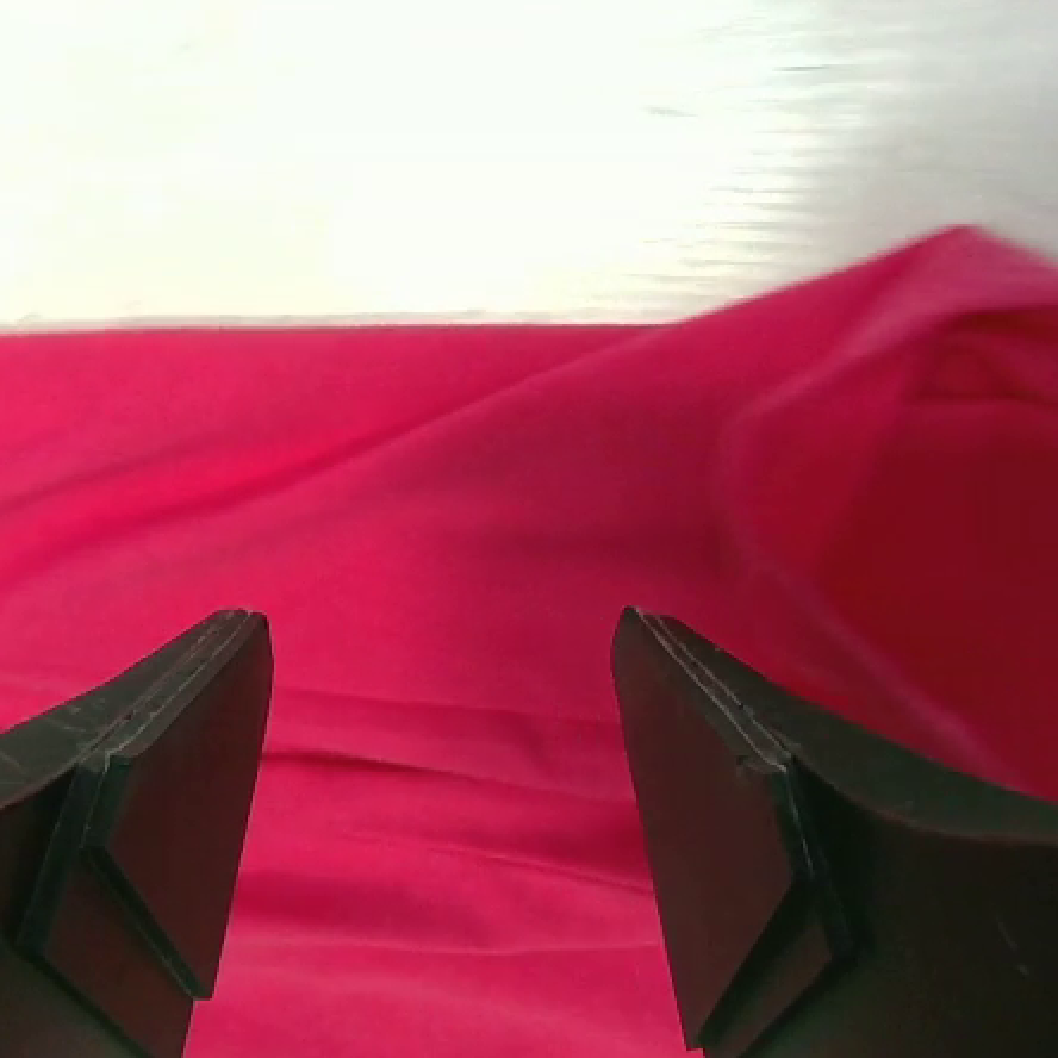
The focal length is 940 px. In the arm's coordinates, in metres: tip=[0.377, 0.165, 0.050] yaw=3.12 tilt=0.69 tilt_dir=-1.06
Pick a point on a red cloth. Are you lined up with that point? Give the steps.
Red cloth: pixel (911, 475)
Going straight down, the gripper lands at: (510, 541)
Error right in the image ≈ 0.071 m
Error up in the image ≈ 0.021 m
Image right, in the arm's axes = (cos(yaw), sin(yaw)) = (cos(3.12), sin(3.12)) = (-1.000, 0.022)
Image up, in the arm's axes = (-sin(yaw), cos(yaw)) = (-0.022, -1.000)
Move = error right · image right + error up · image up = 0.071 · (-1.000, 0.022) + 0.021 · (-0.022, -1.000) = (-0.071, -0.019) m
New position = tip + move = (0.377, 0.165) + (-0.071, -0.019) = (0.306, 0.146) m
Distance to move = √((-0.071)² + (-0.019)²) = 0.073 m
Lined up (within 0.02 m)? 0.073 ≥ 0.02, so no
